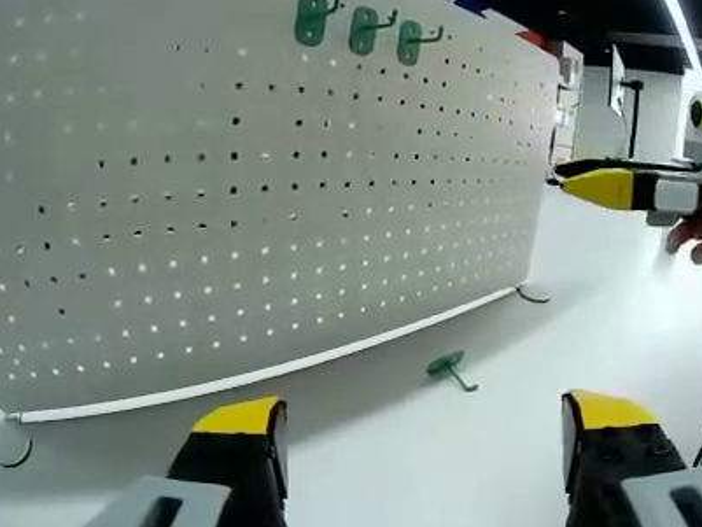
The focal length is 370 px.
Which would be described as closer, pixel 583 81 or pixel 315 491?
pixel 315 491

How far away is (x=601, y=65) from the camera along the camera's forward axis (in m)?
3.755

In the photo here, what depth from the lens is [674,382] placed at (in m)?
0.293

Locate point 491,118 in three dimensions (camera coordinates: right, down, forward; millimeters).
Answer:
(161, -171, 389)

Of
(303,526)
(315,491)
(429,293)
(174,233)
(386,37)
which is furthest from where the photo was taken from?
(429,293)

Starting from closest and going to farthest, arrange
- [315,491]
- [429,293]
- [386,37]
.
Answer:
[315,491], [386,37], [429,293]

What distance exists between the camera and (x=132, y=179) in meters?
0.226

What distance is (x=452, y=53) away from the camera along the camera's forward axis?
12.83 inches

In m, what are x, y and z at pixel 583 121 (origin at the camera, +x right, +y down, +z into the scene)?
(3.145, -1.933, 4.077)

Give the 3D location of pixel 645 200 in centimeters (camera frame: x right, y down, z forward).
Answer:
(19.0, -3.8, 18.4)

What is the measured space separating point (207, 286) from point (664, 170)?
0.391 meters

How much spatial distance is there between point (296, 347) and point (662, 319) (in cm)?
54.7

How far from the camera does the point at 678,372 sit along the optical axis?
0.310 meters

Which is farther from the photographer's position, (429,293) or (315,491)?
(429,293)

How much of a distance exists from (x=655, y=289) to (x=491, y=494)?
0.594 metres

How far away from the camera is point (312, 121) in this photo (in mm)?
282

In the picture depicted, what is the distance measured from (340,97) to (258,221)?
0.399 feet

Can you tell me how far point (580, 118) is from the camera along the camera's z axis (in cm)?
410.3

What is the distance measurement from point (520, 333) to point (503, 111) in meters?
0.283

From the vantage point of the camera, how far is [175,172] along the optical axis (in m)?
0.242

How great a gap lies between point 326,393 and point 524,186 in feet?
1.244

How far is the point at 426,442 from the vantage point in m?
0.276

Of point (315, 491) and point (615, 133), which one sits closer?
point (315, 491)
